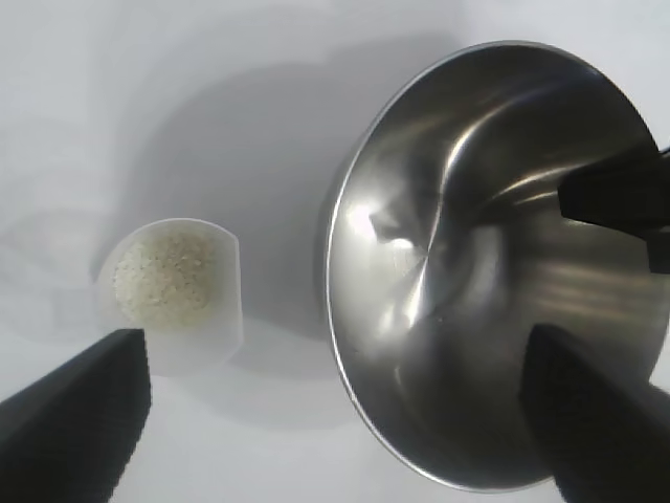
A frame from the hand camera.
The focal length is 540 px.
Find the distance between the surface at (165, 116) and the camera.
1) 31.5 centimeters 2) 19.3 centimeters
1
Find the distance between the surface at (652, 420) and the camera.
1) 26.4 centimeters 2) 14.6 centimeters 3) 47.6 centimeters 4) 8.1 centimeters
4
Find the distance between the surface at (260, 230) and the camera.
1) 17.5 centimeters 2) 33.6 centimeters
2
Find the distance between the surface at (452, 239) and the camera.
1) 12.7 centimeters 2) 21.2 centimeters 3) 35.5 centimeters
3
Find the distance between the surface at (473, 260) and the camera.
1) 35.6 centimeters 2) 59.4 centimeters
1
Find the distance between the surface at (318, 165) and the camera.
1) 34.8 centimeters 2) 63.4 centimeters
1
